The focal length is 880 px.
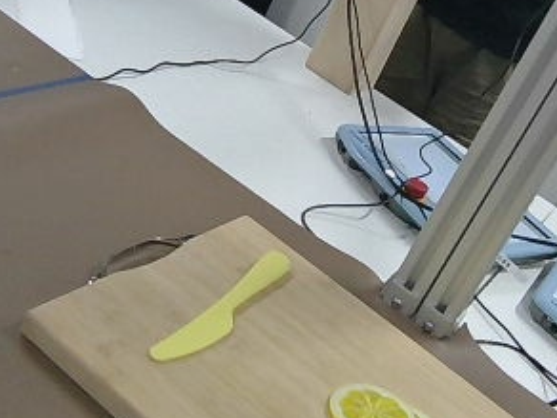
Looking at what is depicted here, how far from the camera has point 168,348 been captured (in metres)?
0.579

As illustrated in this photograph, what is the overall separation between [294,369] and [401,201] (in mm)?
529

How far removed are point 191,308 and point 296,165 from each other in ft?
1.748

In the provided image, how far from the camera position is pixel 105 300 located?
0.595 m

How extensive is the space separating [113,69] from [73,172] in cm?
44.7

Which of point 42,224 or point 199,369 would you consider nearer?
point 199,369

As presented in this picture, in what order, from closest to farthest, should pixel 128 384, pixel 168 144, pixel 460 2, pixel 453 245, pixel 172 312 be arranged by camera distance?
pixel 128 384, pixel 172 312, pixel 453 245, pixel 168 144, pixel 460 2

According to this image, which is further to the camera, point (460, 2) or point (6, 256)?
point (460, 2)

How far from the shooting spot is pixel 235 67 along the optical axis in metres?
1.320

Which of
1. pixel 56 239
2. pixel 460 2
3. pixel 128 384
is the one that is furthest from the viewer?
pixel 460 2

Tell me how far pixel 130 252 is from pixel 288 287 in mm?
121

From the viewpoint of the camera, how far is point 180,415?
0.538 metres

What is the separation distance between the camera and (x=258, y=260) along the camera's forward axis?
69.7cm

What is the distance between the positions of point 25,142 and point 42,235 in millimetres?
122

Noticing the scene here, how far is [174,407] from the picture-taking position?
1.781 feet

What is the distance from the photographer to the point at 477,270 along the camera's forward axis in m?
0.697

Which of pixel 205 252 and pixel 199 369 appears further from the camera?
pixel 205 252

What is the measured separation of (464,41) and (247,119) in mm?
626

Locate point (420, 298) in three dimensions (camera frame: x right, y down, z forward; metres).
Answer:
(0.117, 0.074, 0.725)

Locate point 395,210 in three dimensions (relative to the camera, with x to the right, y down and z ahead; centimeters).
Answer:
(14.9, 0.3, 111.9)

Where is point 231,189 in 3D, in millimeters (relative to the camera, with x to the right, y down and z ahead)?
(-42, -18, 808)

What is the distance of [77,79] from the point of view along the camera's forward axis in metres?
0.868

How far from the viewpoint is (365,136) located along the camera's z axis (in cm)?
122.4
